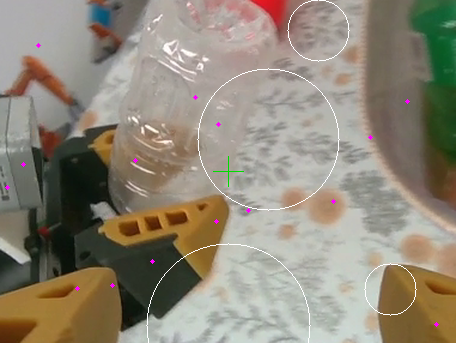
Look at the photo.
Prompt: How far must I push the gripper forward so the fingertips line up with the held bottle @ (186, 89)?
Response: Around 145 mm forward.

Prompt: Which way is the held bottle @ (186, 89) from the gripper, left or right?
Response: Left, judging by the image.

